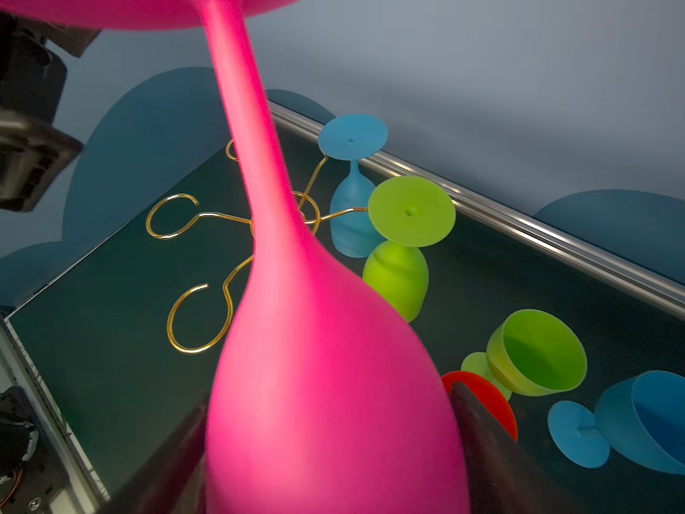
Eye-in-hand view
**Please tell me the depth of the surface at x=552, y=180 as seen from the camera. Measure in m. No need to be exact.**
0.50m

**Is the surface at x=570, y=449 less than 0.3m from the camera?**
No

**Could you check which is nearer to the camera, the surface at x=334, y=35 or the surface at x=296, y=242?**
The surface at x=296, y=242

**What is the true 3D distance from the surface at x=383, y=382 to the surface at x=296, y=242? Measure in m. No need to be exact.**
0.04m

